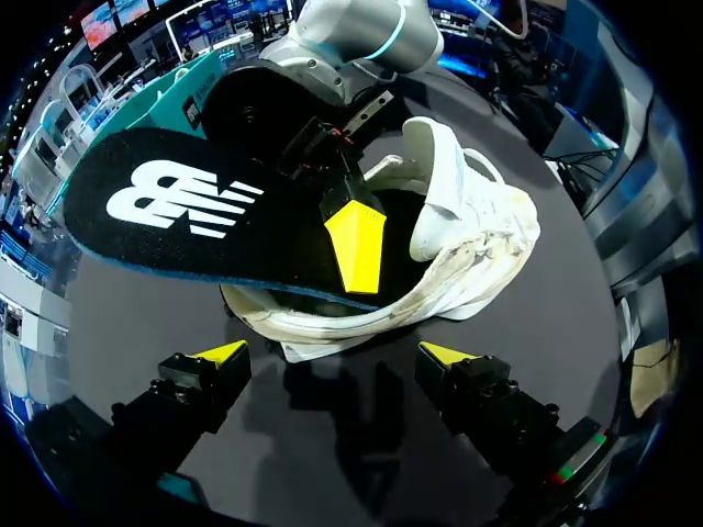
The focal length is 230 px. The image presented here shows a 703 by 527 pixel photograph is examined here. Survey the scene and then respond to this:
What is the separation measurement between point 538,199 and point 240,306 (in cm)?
38.2

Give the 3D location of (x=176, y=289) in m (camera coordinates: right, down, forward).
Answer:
(-0.194, 0.030, 0.216)

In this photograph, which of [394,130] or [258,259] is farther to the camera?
[394,130]

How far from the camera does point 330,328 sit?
114mm

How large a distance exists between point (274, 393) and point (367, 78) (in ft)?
1.914

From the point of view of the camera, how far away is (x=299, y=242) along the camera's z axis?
0.092 metres

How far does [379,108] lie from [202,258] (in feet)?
0.402

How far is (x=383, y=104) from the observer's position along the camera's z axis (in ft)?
0.369

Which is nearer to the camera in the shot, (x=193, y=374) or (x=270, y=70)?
(x=193, y=374)

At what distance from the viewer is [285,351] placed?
0.171 metres

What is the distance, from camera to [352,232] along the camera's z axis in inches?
3.94

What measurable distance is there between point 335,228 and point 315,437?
0.172 m

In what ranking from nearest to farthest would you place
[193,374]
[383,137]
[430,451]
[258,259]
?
[193,374] → [258,259] → [430,451] → [383,137]

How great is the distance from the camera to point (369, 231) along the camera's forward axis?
0.339 feet

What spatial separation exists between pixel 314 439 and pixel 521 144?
533 mm

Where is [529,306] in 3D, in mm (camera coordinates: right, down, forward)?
(197, 47, 186)

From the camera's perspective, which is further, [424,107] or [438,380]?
[424,107]

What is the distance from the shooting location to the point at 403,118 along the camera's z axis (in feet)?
1.041

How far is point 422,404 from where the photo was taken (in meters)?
0.162

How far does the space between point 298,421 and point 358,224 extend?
0.169 meters

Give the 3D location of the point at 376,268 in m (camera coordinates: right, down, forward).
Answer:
(0.015, 0.003, 0.107)

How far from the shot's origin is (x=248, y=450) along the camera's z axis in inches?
5.81

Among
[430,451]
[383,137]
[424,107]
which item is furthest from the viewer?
[424,107]
